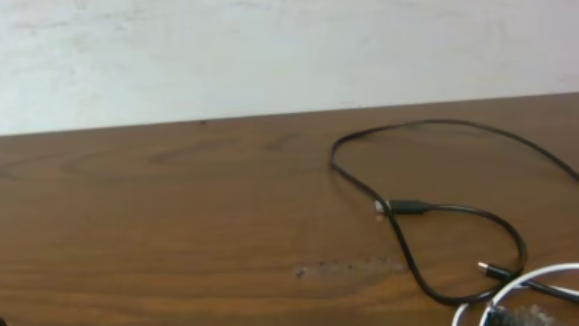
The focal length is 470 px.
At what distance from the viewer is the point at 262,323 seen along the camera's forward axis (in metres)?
0.30

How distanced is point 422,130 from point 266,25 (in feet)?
0.71

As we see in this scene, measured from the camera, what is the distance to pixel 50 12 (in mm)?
534

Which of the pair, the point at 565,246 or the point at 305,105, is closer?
the point at 565,246

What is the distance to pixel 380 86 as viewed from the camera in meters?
0.60

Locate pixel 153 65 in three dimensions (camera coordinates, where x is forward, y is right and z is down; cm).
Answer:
(56.9, -16.9, -12.1)

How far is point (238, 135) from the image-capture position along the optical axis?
0.56 m

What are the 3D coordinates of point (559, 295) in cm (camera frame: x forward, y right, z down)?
(32.0, 17.7, 8.8)

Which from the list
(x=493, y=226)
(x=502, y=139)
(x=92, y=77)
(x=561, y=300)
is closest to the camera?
(x=561, y=300)

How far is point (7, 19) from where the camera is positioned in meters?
0.53

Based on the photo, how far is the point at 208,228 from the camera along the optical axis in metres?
0.40

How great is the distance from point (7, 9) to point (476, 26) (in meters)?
0.56

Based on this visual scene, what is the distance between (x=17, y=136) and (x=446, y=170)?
534 millimetres

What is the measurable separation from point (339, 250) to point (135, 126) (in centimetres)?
35.7

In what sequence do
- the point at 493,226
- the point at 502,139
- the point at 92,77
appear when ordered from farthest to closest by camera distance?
the point at 92,77, the point at 502,139, the point at 493,226

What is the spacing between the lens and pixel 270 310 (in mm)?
315

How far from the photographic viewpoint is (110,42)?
55.3cm

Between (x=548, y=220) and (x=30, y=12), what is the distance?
0.58 m

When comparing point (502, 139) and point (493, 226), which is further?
point (502, 139)

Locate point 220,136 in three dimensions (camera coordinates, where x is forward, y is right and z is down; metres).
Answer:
(0.563, -0.084, -0.032)

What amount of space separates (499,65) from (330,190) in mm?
305

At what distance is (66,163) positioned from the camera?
1.707ft

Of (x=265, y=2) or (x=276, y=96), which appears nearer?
(x=265, y=2)
